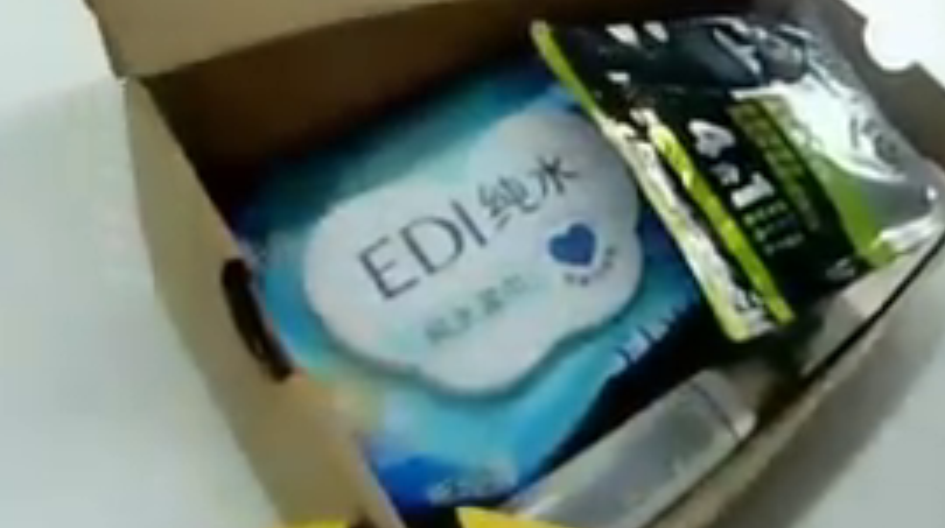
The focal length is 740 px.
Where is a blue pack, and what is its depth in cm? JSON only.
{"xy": [467, 267], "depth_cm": 21.6}
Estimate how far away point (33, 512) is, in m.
0.178
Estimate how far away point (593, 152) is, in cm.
23.9
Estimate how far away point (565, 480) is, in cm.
18.3
